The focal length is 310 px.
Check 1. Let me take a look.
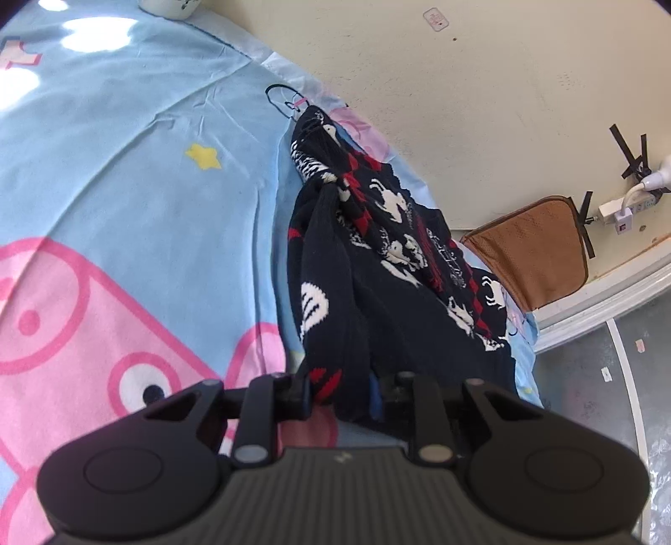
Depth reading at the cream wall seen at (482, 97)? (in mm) 361 mm
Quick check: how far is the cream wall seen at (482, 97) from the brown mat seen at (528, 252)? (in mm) 339 mm
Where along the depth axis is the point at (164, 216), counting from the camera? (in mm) 146 mm
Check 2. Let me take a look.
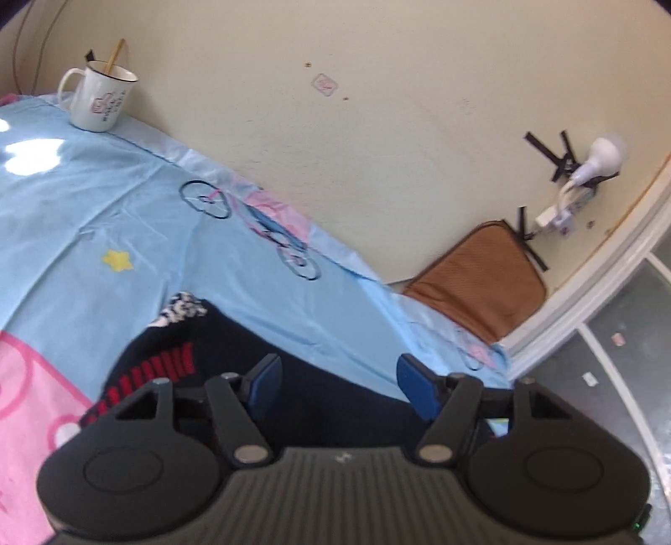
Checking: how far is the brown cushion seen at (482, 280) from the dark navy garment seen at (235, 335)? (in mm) 546 mm
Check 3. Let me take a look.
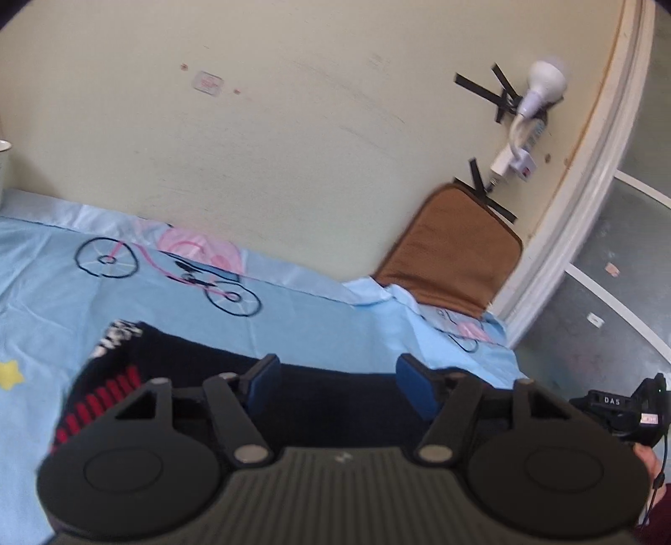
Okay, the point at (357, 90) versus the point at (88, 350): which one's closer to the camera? the point at (88, 350)
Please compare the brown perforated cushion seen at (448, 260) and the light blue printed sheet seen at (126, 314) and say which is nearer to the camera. the light blue printed sheet
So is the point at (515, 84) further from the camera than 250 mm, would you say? yes
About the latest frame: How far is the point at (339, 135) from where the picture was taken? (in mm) 384 mm
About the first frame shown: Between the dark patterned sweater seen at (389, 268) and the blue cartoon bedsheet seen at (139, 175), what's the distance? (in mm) 202 mm
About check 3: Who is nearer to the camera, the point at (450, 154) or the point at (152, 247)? the point at (152, 247)
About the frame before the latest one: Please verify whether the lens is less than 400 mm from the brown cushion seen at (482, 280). no
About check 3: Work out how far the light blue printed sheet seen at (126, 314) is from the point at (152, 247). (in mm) 137 mm
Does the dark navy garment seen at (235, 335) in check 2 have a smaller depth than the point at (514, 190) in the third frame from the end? yes
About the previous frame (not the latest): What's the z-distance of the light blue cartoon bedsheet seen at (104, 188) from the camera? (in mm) 239 mm
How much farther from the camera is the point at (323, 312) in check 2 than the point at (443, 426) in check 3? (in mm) 301 mm
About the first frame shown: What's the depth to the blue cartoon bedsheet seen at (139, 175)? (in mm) 140 mm
